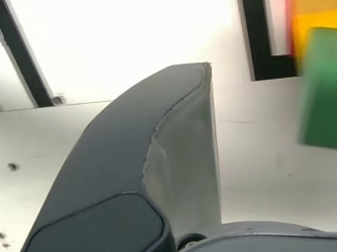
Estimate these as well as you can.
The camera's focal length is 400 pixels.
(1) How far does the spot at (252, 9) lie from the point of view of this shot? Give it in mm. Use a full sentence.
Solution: The spot at (252, 9) sits 258 mm from the camera.
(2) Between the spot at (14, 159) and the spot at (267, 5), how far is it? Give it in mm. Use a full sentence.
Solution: The real-world distance between the spot at (267, 5) and the spot at (14, 159) is approximately 281 mm.
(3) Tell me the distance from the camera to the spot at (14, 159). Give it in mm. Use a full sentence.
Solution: The camera is separated from the spot at (14, 159) by 397 mm.
